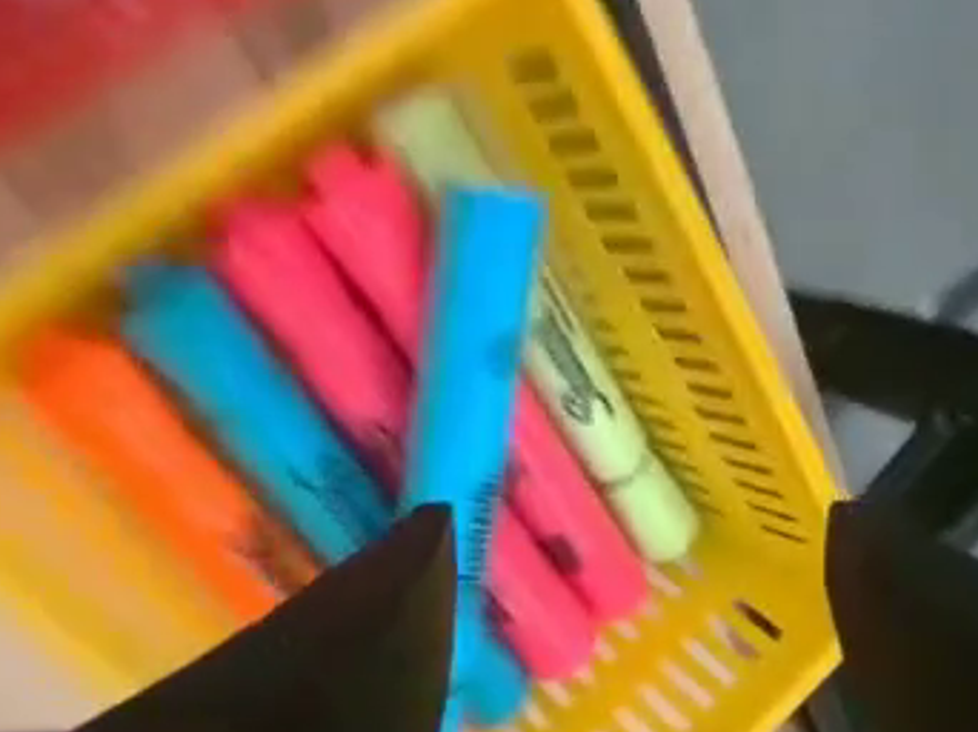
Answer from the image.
Query: Please say distance from gripper finger tip until the blue marker at pixel 473,416. Give it in cm. Number only.
Result: 6
